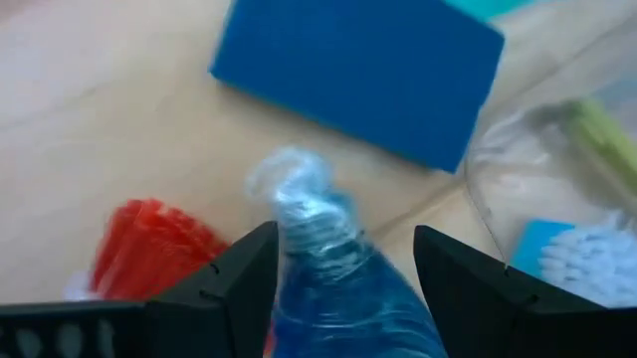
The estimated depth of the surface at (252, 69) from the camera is 0.12 m.
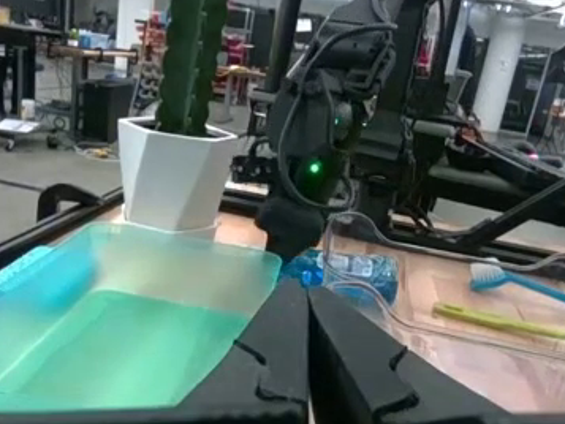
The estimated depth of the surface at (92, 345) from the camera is 0.41 m.
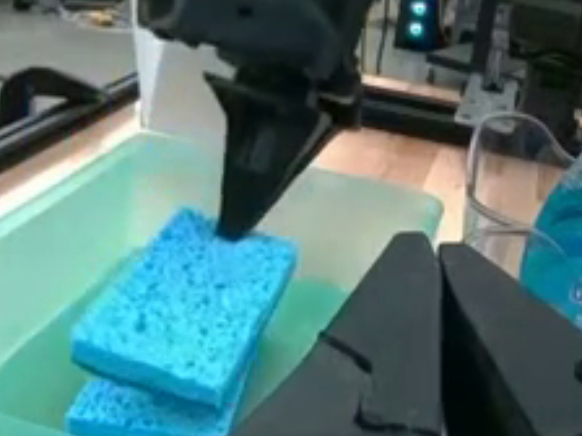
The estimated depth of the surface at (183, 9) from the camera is 0.35 m.
